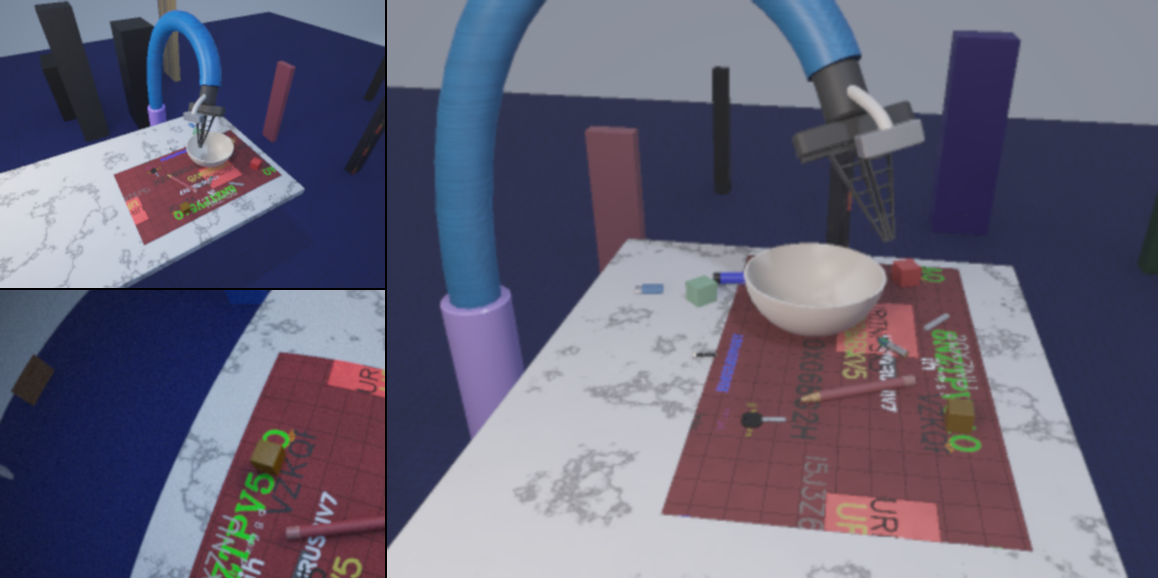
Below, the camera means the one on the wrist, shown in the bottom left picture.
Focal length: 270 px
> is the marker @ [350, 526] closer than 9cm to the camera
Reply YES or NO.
NO
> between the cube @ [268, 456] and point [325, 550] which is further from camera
cube @ [268, 456]
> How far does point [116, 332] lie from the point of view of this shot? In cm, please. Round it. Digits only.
251
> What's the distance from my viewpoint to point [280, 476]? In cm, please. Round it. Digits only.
28
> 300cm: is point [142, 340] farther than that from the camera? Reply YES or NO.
NO
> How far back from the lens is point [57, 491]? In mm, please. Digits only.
1833
